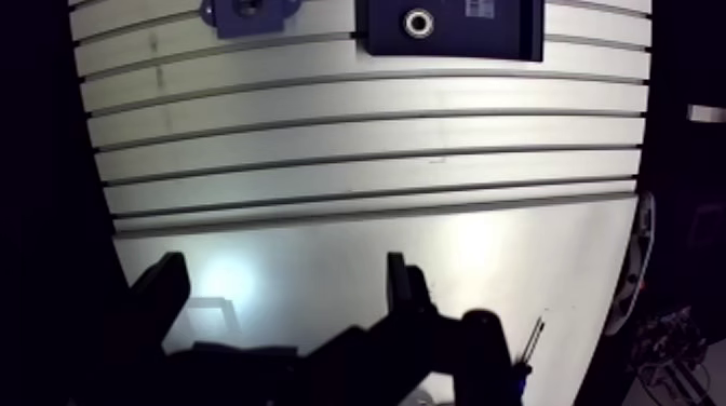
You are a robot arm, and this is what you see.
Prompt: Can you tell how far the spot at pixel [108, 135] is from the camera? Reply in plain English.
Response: Maybe 47.1 cm.

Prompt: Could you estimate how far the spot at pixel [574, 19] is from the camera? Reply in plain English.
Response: About 44.1 cm from the camera.

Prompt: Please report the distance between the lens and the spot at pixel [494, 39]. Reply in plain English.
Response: Somewhere near 44.6 cm.

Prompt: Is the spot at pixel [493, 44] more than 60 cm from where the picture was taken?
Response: no

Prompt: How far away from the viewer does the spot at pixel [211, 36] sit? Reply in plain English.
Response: It's 43.3 cm away.

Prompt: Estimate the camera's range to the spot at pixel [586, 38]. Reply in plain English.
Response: The spot at pixel [586, 38] sits about 45.5 cm away.

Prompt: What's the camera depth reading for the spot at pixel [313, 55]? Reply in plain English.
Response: Close to 45.3 cm.

